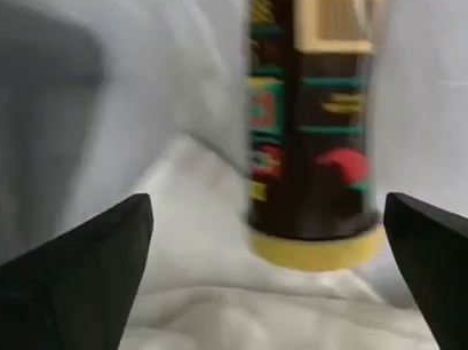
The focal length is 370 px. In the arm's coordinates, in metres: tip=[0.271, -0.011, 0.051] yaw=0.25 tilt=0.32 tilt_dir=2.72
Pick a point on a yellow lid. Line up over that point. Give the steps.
Yellow lid: pixel (307, 256)
Spot straight below the gripper: (293, 165)
Error right in the picture ≈ 0.010 m
Error up in the picture ≈ -0.018 m
Picture right, in the arm's axes = (cos(yaw), sin(yaw)) = (cos(0.25), sin(0.25)) = (0.969, 0.247)
Picture up, in the arm's axes = (-sin(yaw), cos(yaw)) = (-0.247, 0.969)
Move = error right · picture right + error up · picture up = 0.010 · (0.969, 0.247) + (-0.018) · (-0.247, 0.969) = (0.014, -0.015) m
New position = tip + move = (0.271, -0.011) + (0.014, -0.015) = (0.285, -0.026) m
Length of the move = √(0.014² + (-0.015)²) = 0.021 m
Lined up already (within 0.02 m)? 0.021 ≥ 0.02, so no
